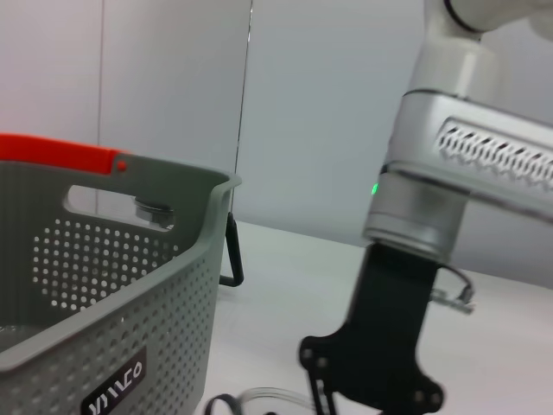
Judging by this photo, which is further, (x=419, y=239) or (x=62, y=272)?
(x=62, y=272)

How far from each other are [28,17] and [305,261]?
50.0cm

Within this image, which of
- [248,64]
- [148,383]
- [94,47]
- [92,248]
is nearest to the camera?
[148,383]

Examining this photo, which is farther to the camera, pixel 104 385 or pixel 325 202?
pixel 325 202

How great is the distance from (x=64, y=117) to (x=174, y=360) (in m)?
0.347

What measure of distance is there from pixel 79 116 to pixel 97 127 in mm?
35

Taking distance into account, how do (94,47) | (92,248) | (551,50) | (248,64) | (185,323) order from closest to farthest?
(185,323), (92,248), (94,47), (551,50), (248,64)

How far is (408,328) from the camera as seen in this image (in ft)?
1.120

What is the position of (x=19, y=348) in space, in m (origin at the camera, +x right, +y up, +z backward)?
(-0.097, -0.053, -0.206)

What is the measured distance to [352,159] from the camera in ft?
3.106

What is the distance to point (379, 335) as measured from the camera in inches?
13.53

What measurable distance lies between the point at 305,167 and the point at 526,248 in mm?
403

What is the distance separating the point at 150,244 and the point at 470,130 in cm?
28.4

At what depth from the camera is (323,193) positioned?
97.4 cm

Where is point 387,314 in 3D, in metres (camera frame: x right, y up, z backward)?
(0.076, -0.067, -0.344)

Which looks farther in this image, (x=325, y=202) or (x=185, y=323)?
(x=325, y=202)

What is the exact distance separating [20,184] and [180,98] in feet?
1.145

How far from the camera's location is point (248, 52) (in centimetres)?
95.4

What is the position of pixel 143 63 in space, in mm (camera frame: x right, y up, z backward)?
(-165, 192, -689)

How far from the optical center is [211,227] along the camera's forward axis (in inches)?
14.11

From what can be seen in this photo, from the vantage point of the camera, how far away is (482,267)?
0.926 m

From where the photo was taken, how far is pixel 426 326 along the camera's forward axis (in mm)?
641

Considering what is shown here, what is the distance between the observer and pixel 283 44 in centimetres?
92.9
